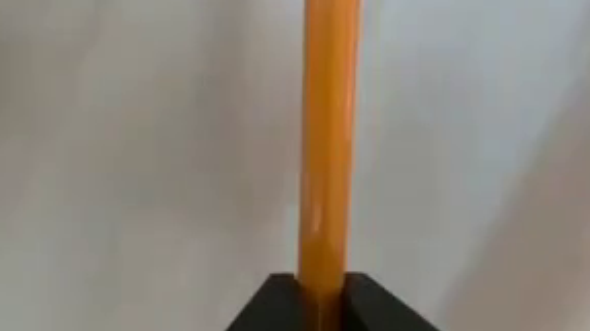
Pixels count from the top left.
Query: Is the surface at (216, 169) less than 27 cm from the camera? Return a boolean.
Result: true
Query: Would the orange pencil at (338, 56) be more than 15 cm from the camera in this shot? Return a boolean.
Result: false
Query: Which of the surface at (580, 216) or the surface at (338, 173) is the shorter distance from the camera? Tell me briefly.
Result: The surface at (338, 173) is closer to the camera.
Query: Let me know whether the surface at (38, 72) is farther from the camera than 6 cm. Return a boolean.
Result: true
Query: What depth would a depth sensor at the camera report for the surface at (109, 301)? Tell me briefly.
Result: It's roughly 12.1 cm from the lens.
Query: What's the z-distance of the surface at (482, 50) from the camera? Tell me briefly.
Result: Looks like 12.6 cm.
